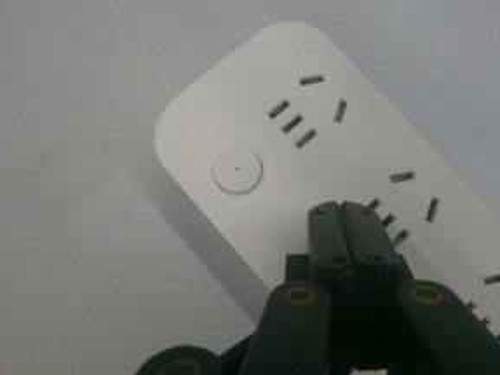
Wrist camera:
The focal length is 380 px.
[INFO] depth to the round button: 11.5 centimeters.
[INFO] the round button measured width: 1.5 centimeters.
